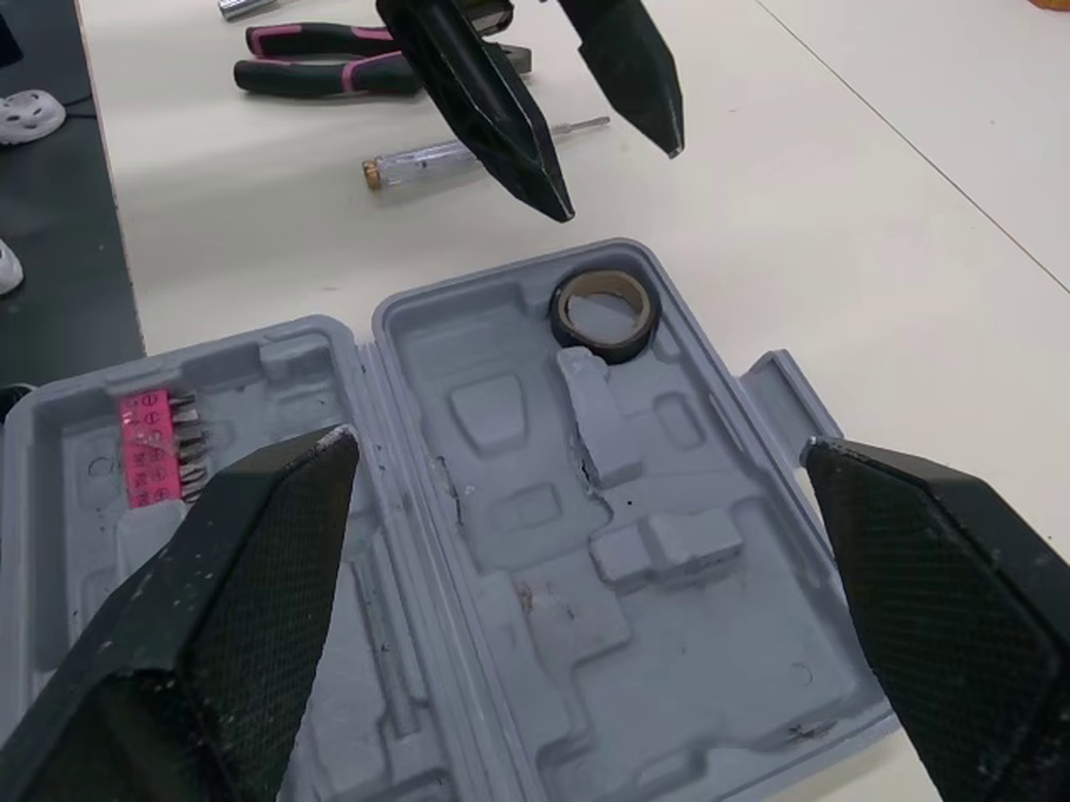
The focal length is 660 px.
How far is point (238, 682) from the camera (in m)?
0.063
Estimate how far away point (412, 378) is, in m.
0.251
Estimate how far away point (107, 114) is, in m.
0.337
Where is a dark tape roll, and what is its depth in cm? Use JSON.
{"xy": [622, 284], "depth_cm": 27.2}
